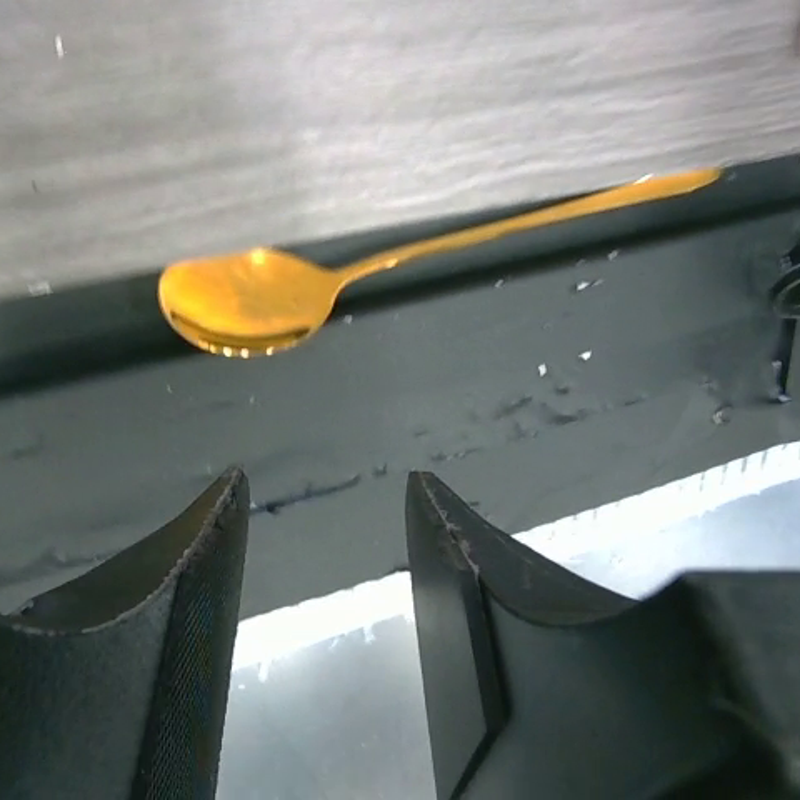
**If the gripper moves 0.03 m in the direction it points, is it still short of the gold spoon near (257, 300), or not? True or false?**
True

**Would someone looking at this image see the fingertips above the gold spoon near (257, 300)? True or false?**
False.

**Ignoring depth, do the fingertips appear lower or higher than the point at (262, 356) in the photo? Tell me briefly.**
In the photo, the fingertips appear lower than the point at (262, 356).

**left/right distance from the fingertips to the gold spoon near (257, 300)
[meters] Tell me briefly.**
Looks like 0.022 m to the left.

